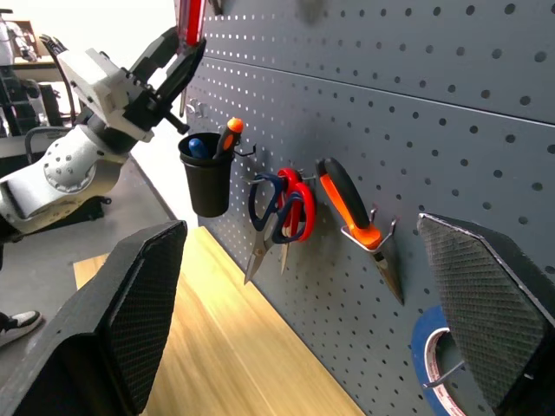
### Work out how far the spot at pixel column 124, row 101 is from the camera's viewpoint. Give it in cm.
31.5 cm.

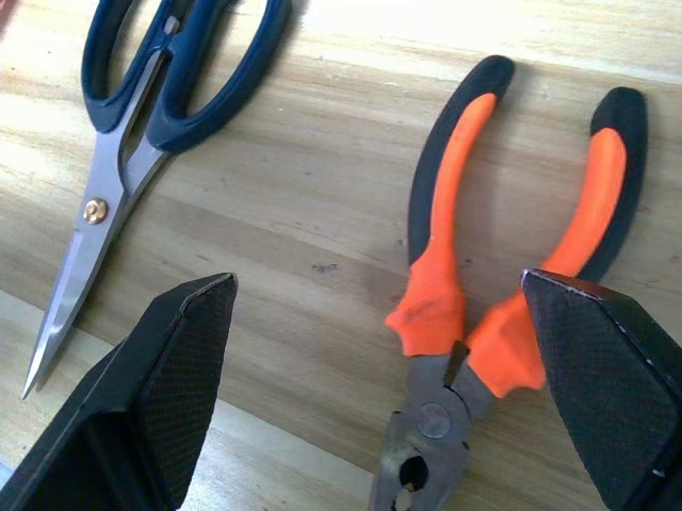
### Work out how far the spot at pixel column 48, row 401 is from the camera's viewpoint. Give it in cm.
15.8 cm.

